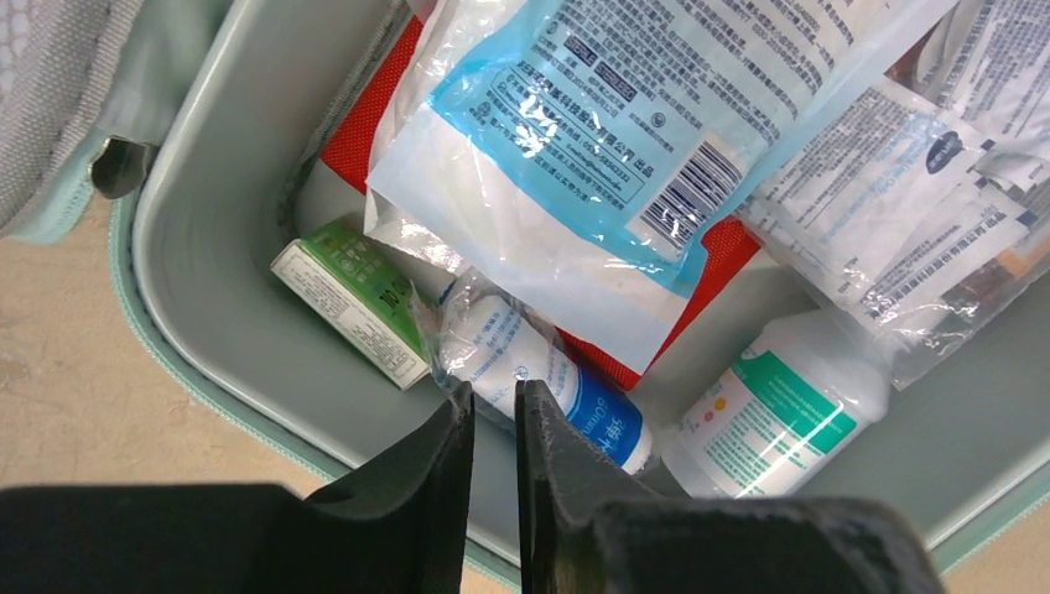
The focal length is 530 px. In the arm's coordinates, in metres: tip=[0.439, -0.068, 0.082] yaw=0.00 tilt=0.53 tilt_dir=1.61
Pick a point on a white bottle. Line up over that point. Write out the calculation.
White bottle: at (804, 390)
Where the gripper would land: (508, 367)
Offset right in the image ≈ 0.092 m
Offset up in the image ≈ -0.008 m
Image right, in the arm's axes = (cos(yaw), sin(yaw)) = (cos(0.00), sin(0.00)) = (1.000, 0.000)
Image up, in the arm's axes = (-sin(yaw), cos(yaw)) = (0.000, 1.000)
Move = offset right · image right + offset up · image up = 0.092 · (1.000, 0.000) + (-0.008) · (0.000, 1.000) = (0.092, -0.008) m
Goal = tip + move = (0.439, -0.068) + (0.092, -0.008) = (0.531, -0.076) m
Length of the move = √(0.092² + (-0.008)²) = 0.092 m
Lined up to begin with (within 0.02 m)? 0.092 ≥ 0.02, so no
